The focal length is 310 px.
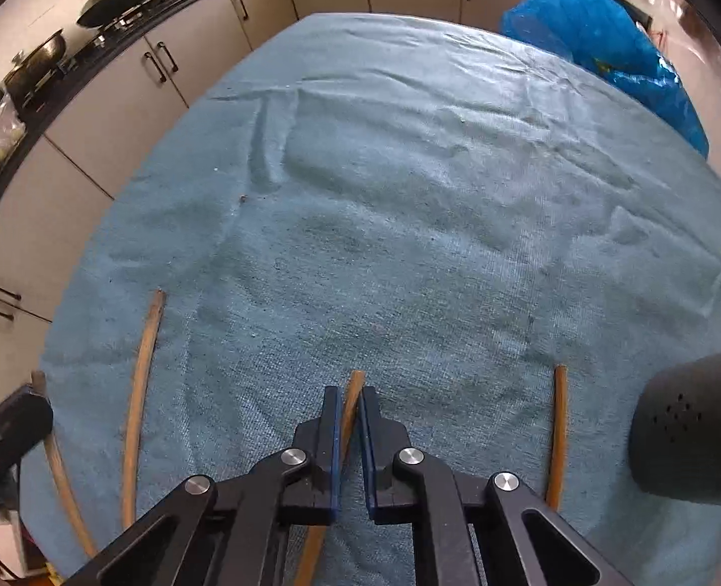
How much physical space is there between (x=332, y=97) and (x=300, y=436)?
0.730ft

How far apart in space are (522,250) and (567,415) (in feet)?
0.28

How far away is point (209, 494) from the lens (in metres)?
0.06

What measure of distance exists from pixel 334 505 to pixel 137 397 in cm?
13.1

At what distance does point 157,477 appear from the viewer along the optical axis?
0.373 ft

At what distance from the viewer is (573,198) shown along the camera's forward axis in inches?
6.04

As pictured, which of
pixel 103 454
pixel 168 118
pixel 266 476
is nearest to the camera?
pixel 266 476

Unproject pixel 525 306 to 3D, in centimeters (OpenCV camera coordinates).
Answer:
(7.9, 0.5, 13.3)

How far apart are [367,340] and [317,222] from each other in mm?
67

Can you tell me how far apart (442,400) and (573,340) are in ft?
0.24

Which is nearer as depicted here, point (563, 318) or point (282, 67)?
point (563, 318)

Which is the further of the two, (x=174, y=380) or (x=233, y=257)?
(x=233, y=257)

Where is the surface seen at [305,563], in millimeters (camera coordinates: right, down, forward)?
(-23, 121, 98)

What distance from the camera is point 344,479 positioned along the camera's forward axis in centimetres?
11.3

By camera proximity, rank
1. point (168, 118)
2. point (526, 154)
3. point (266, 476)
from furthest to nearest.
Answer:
point (168, 118) > point (526, 154) > point (266, 476)

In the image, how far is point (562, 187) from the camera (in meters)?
0.16

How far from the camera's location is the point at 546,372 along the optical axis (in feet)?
0.40

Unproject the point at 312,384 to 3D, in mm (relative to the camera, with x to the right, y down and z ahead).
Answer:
(-21, 39, 128)

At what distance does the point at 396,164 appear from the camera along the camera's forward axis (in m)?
0.17

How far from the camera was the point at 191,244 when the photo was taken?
16.1 cm

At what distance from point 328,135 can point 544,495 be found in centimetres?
23.6

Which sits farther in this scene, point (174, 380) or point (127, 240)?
point (127, 240)

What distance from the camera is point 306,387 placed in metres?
0.13
